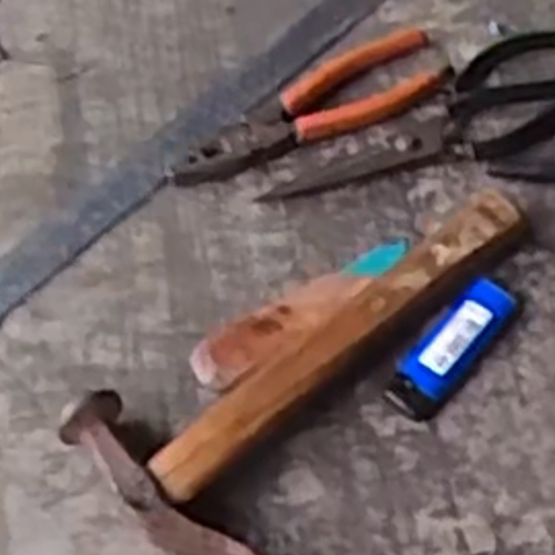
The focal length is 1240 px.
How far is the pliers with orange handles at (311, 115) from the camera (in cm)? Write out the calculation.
Endpoints: (171, 180), (449, 65)
Physical size ≈ 17.0 cm
Size in pixels = sqrt((449 - 171)^2 + (180 - 65)^2) = 301 px
Depth = focal length * physical size / size in pixels = 1240 * 17.0 / 301 = 70.0 cm
